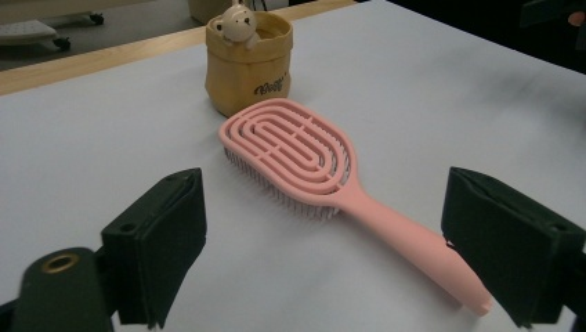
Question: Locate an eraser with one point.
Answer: not in this picture

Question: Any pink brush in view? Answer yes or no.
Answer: yes

